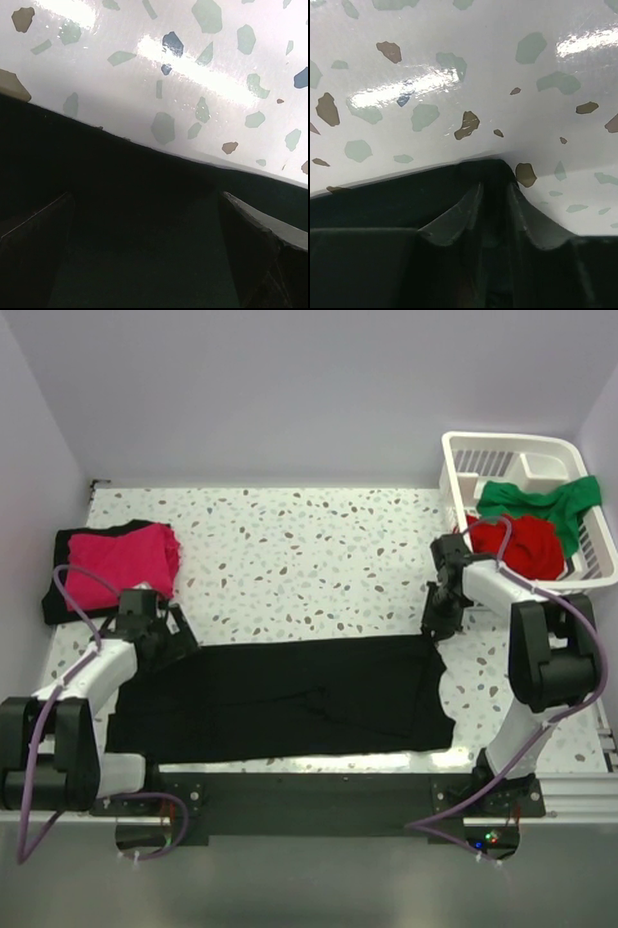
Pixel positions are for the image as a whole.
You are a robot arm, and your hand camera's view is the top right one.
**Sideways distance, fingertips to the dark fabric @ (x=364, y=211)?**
Left 9.3 centimetres.

